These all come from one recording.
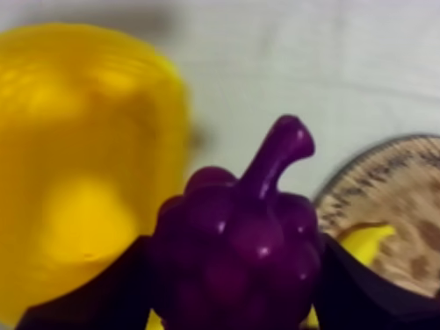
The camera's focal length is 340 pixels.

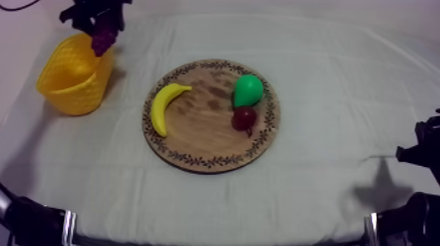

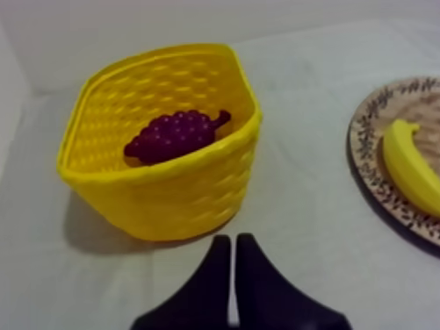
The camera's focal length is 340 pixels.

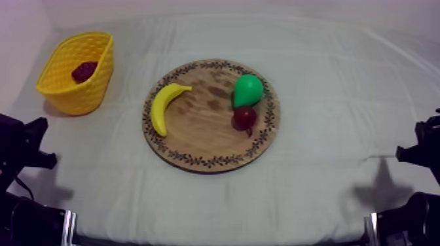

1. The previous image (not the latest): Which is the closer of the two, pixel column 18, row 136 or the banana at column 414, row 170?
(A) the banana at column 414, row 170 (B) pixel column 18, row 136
A
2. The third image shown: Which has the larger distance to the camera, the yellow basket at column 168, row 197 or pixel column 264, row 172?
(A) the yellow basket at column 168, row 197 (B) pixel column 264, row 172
B
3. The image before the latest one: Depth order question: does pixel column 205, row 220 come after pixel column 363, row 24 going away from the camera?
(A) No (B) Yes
A
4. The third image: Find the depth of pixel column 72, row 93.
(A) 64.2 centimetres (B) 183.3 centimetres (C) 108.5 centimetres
A
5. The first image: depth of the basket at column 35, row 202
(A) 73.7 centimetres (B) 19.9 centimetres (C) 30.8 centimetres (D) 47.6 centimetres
C
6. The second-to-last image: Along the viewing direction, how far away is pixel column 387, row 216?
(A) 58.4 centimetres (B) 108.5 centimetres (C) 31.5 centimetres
C
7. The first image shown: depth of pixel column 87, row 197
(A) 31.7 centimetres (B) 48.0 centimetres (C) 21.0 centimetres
A
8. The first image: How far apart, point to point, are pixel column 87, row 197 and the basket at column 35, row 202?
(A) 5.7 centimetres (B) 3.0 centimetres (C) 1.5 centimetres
A
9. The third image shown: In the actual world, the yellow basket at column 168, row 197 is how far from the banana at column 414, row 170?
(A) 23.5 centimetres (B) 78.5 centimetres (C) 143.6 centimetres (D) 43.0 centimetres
A
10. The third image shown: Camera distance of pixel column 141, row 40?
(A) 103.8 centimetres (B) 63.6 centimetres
B
